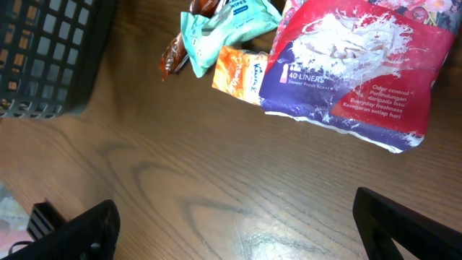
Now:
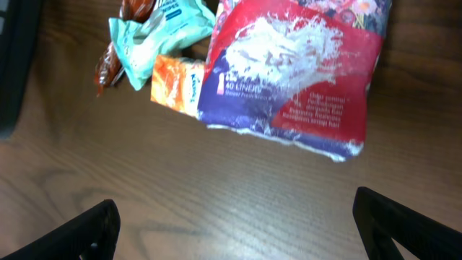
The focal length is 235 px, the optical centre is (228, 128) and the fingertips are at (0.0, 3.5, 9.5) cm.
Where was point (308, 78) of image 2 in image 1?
[373, 71]
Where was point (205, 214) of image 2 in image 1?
[252, 194]
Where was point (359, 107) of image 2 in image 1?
[423, 100]
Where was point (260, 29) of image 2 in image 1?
[327, 24]
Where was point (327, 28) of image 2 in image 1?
[397, 24]
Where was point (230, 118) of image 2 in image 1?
[290, 105]
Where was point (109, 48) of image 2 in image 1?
[177, 38]
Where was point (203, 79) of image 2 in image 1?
[267, 69]
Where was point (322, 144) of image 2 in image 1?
[380, 134]
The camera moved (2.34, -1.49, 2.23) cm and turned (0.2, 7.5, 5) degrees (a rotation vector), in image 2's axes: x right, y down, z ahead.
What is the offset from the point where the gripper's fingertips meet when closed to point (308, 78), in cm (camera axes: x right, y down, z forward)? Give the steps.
In image 1: (373, 71)
Lens distortion: small
Corrected for the turn = (373, 71) rotated by (-0.2, -7.5, -5) degrees = (328, 65)
Parallax in x = 328 - 308 = 20 px
Pixels from centre = 328 - 228 = 100 px
Depth = (focal length * move right - pixels from centre * move ahead) / parallax = (235 * 2.34 - 100 * 2.23) / 20 = (549.9 - 223) / 20 = 326.9 / 20 = 16.3 cm
Right of the camera = (x - centre x) * depth / focal length = (308 - 228) * 16.3 / 235 = 5.5 cm
Down from the camera = (y - centre y) * depth / focal length = (78 - 128) * 16.3 / 235 = -3.5 cm
From the fingertips = (right, down, depth) - fingertips = (5.5, -3.5, 16.3) - (0.0, 3.5, 9.5) = (5.5, -7.0, 6.8) cm
Between the fingers? no
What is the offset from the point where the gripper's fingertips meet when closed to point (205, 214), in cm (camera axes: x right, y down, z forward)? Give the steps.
In image 1: (252, 194)
Lens distortion: small
Corrected for the turn = (252, 194) rotated by (-0.2, -7.5, -5) degrees = (227, 193)
Parallax in x = 227 - 205 = 22 px
Pixels from centre = 227 - 228 = -1 px
Depth = (focal length * move right - pixels from centre * move ahead) / parallax = (235 * 2.34 - (-1) * 2.23) / 22 = (549.9 - (-2.23)) / 22 = 552.13 / 22 = 25.1 cm
Right of the camera = (x - centre x) * depth / focal length = (205 - 228) * 25.1 / 235 = -2.5 cm
Down from the camera = (y - centre y) * depth / focal length = (214 - 128) * 25.1 / 235 = 9.2 cm
From the fingertips = (right, down, depth) - fingertips = (-2.5, 9.2, 25.1) - (0.0, 3.5, 9.5) = (-2.5, 5.7, 15.6) cm
Between the fingers? no
